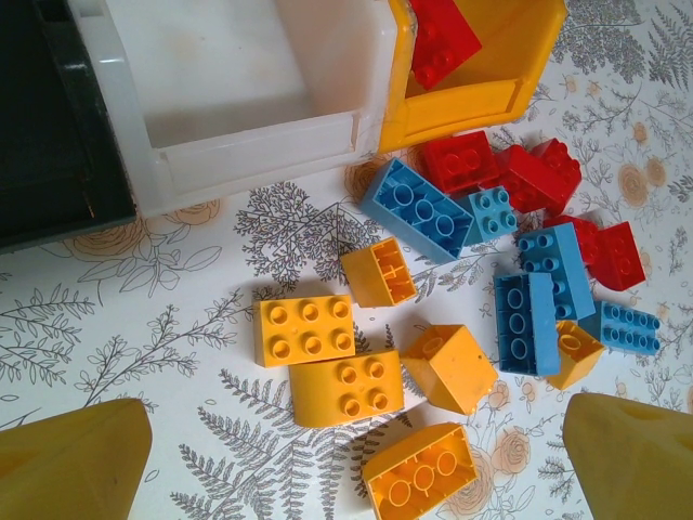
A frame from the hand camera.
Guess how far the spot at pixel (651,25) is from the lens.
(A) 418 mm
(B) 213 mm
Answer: (A)
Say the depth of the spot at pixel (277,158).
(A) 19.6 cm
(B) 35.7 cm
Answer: (A)
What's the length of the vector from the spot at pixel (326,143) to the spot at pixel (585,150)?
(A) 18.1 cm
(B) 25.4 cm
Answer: (B)
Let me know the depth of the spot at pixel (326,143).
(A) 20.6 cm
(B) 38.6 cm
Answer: (A)
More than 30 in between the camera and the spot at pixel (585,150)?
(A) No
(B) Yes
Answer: (A)
